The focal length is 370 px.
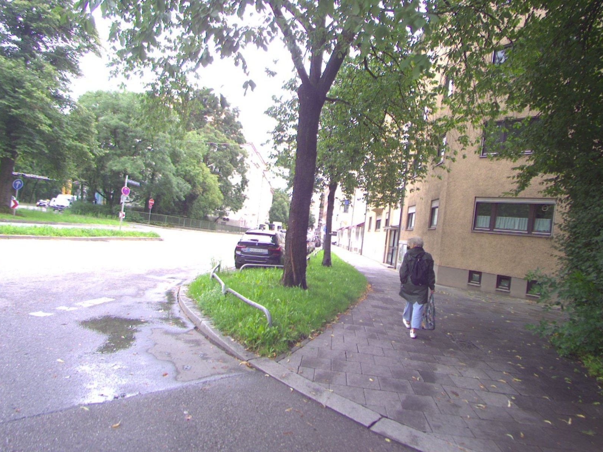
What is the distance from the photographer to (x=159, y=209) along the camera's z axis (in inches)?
1973

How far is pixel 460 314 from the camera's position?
28.3ft

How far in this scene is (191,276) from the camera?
408 inches

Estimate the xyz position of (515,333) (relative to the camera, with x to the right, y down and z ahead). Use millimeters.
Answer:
(4145, 2013, 7055)

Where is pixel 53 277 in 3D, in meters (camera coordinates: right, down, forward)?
(-4.92, 0.99, 7.50)

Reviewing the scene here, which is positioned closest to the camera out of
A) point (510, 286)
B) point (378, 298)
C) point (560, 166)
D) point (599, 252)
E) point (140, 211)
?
point (599, 252)

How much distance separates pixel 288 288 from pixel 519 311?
21.5ft

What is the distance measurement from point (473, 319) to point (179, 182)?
149 feet

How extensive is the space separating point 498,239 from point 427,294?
29.7 ft

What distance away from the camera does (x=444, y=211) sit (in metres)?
14.9

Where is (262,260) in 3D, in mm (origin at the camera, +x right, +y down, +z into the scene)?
(-1327, 1152, 12746)

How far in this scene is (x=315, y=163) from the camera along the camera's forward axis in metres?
8.14

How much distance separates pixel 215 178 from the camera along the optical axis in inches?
2040

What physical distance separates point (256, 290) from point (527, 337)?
5172 mm

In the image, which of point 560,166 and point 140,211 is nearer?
point 560,166

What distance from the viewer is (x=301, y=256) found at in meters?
8.15

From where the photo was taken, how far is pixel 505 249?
43.1 feet

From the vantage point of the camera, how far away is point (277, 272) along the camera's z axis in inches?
401

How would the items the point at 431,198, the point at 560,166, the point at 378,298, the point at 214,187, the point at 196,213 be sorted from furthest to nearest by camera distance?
1. the point at 196,213
2. the point at 214,187
3. the point at 431,198
4. the point at 378,298
5. the point at 560,166

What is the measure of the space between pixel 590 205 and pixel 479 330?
2.82 metres

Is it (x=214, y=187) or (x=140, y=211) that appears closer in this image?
(x=140, y=211)

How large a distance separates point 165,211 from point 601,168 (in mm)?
50686

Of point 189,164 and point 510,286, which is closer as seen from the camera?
point 510,286
